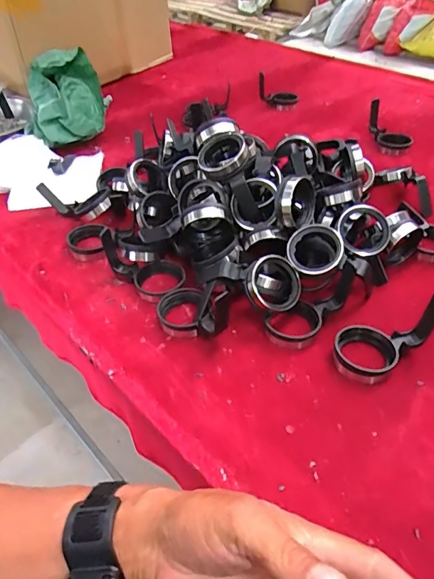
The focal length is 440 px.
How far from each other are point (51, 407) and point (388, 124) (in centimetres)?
113.1

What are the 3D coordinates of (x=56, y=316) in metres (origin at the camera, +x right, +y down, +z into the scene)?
(-0.210, 0.035, 0.583)

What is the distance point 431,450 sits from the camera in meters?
0.438

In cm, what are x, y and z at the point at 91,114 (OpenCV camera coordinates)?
(-27.2, -37.8, 96.4)

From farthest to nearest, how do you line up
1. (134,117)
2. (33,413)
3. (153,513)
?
(33,413), (134,117), (153,513)

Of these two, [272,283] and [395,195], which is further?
[395,195]

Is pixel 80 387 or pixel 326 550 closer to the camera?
pixel 326 550

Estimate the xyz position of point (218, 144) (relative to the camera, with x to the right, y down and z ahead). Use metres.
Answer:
(0.002, -0.203, 0.625)

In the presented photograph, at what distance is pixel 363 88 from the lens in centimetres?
121.6

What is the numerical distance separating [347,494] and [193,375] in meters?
0.197

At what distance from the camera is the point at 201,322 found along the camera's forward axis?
0.526m

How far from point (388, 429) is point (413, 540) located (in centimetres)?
10.5

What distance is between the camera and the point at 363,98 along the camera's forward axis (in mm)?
1173

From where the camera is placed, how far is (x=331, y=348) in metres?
0.533

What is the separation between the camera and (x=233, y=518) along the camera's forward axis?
9.29 inches

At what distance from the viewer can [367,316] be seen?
0.561 meters

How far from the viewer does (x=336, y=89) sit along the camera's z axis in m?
1.231

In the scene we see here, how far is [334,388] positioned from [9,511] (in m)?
0.333

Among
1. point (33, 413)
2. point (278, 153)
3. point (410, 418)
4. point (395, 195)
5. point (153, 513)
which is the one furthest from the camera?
point (33, 413)

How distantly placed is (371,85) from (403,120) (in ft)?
0.769

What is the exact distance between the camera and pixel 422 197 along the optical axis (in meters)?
0.746

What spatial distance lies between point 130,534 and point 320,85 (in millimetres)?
1289

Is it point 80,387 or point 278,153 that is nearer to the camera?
point 278,153
